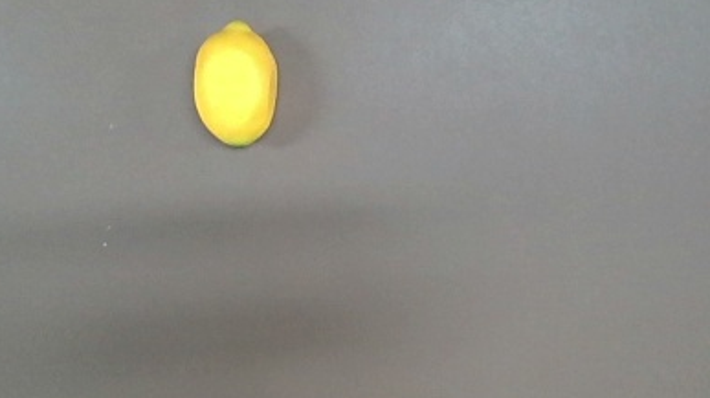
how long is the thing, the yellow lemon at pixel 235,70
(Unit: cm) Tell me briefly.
The estimate for the length of the yellow lemon at pixel 235,70 is 9.2 cm.
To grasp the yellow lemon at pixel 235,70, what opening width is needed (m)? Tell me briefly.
In reality, the yellow lemon at pixel 235,70 is 0.059 m wide.
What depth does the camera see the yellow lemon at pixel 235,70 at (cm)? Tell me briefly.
The yellow lemon at pixel 235,70 is at a depth of 51.4 cm.
